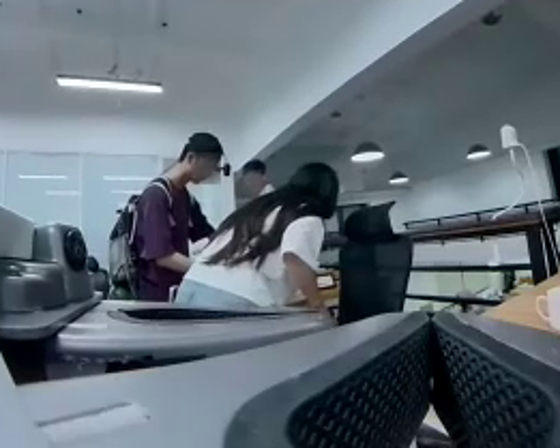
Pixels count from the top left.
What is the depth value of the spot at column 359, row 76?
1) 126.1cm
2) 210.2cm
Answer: 2
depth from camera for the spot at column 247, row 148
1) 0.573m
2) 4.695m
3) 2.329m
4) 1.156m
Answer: 2
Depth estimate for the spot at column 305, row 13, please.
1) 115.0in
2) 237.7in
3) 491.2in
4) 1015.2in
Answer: 1
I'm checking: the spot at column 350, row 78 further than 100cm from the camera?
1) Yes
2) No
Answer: 1
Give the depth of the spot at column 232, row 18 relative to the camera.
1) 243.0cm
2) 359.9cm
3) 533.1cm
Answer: 2
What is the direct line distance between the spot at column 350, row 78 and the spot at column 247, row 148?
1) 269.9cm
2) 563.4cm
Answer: 1
